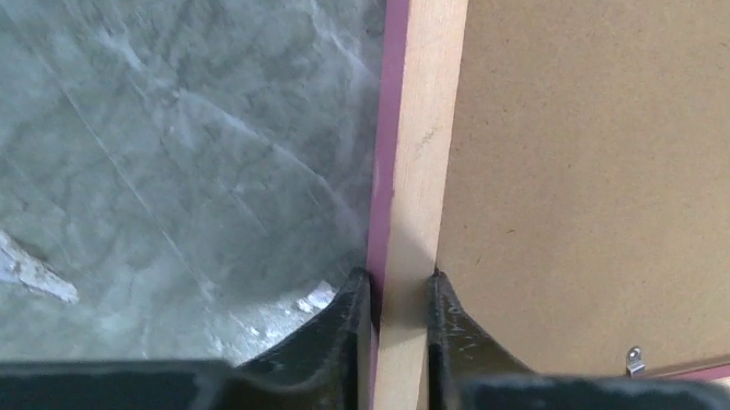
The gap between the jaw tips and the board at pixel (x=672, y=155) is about 11.2 centimetres.
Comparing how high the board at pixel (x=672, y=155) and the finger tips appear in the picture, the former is higher.
